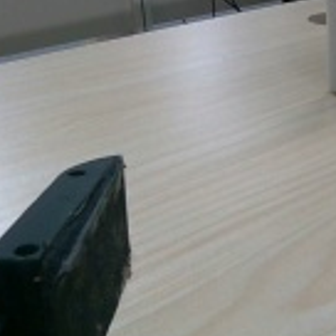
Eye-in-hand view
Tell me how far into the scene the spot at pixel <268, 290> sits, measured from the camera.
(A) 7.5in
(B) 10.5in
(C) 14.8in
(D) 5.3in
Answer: (A)
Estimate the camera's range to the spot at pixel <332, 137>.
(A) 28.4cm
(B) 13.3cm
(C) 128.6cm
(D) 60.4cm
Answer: (A)
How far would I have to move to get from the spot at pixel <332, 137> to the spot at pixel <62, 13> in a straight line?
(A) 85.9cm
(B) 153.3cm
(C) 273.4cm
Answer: (B)
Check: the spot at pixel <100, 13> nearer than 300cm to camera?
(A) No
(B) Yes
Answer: (B)
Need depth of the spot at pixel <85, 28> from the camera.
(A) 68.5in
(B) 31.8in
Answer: (A)
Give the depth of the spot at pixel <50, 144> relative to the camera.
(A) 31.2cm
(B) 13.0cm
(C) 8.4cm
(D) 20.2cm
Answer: (A)
